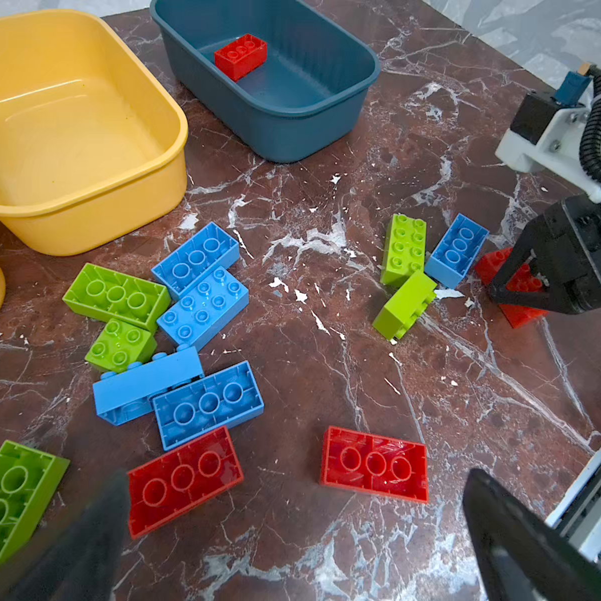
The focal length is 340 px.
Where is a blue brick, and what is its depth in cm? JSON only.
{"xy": [212, 249], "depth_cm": 28.3}
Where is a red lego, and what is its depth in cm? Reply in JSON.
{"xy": [372, 464], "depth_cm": 21.7}
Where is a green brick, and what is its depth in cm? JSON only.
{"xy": [1, 514], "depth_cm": 18.5}
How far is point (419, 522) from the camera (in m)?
0.219
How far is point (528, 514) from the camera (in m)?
0.074
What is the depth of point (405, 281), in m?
0.292
